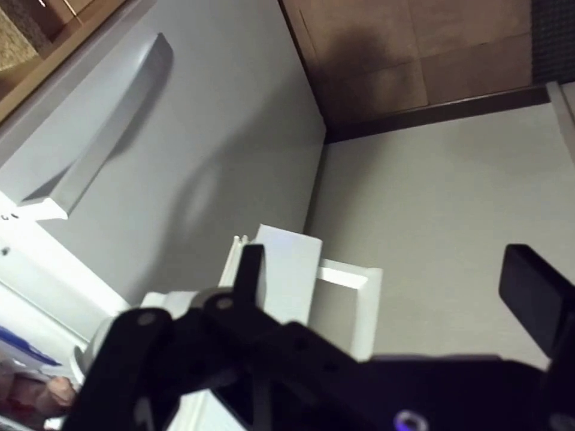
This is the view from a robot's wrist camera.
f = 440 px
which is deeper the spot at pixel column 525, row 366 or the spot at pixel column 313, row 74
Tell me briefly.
The spot at pixel column 313, row 74 is deeper.
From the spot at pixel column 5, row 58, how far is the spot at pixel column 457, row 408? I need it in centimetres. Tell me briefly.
Looks like 92 centimetres.
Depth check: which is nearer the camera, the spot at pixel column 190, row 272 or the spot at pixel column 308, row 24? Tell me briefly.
The spot at pixel column 190, row 272.
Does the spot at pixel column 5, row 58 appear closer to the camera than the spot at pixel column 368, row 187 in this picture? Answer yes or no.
Yes
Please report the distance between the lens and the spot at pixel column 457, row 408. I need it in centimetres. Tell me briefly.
Estimated at 8 centimetres.
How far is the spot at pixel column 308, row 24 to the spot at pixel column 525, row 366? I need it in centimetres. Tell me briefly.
About 158 centimetres, straight-line.
